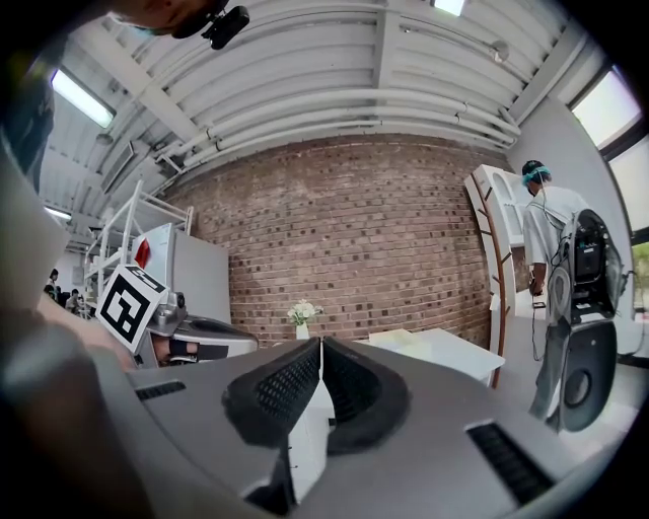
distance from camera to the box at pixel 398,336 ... 0.858m
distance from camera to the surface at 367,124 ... 1.067m
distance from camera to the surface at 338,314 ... 1.031m
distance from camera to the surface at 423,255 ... 1.020m
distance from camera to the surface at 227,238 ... 1.200m
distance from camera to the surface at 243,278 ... 1.136m
